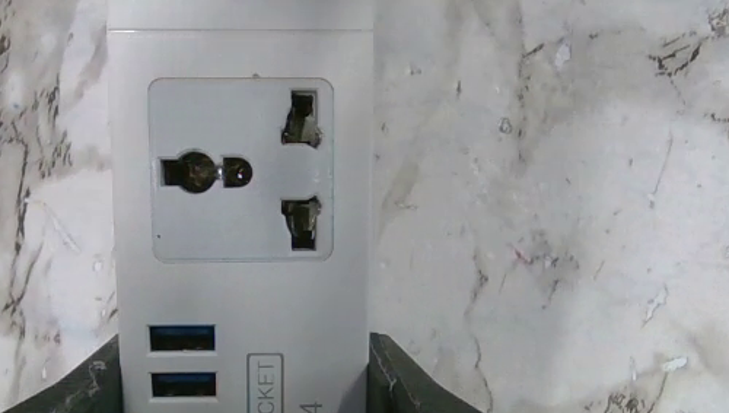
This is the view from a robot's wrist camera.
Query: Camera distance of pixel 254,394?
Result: 5in
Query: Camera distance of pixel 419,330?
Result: 6in
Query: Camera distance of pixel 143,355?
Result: 5in
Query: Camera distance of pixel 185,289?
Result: 5in
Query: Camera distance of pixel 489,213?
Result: 7in
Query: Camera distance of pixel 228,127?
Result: 5in
